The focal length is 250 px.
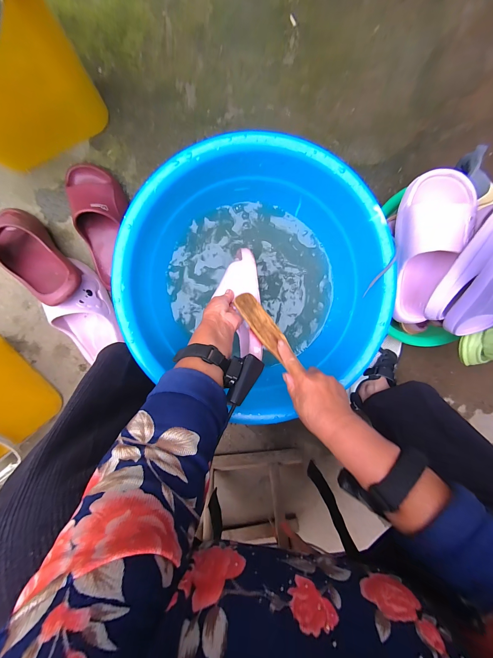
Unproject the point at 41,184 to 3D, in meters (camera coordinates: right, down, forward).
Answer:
(-0.421, -0.296, 0.510)

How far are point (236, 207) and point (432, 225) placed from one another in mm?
344

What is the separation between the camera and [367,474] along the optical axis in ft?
0.87

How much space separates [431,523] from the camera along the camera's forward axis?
0.751 feet

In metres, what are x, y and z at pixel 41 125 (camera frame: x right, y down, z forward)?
(-0.367, -0.364, 0.447)

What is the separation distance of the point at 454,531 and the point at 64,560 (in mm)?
303

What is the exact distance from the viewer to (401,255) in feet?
1.42

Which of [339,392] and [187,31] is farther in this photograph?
[187,31]

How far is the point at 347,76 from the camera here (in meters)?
0.54

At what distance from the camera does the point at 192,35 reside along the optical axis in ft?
1.65

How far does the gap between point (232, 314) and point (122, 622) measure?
1.067 ft

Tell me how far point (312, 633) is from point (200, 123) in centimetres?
74.1

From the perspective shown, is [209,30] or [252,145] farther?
[209,30]

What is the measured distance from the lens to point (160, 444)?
0.781 feet

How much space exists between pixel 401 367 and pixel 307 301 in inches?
12.36

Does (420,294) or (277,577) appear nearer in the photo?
(277,577)

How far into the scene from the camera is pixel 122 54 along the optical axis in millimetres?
498

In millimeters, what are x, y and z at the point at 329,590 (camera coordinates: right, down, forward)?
(63, 200, 190)

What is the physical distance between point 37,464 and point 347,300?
51.9 cm

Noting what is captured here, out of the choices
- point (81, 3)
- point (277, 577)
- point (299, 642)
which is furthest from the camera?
point (81, 3)

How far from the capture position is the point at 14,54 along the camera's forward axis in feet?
1.08

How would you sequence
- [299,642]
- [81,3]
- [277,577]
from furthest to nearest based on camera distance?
[81,3], [277,577], [299,642]

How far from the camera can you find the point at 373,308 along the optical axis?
0.45m
